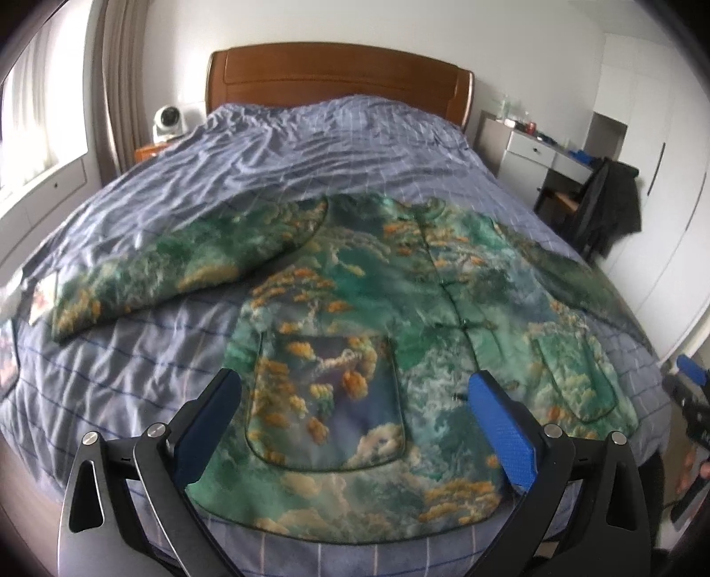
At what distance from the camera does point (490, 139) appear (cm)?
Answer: Approx. 153.4 cm
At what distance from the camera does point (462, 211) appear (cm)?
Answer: Approx. 56.2 cm
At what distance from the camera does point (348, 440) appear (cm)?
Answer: Approx. 20.5 cm
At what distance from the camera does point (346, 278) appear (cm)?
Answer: Approx. 36.3 cm
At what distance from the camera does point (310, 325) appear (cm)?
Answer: Approx. 29.3 cm
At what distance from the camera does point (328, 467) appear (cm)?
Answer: Approx. 18.4 cm
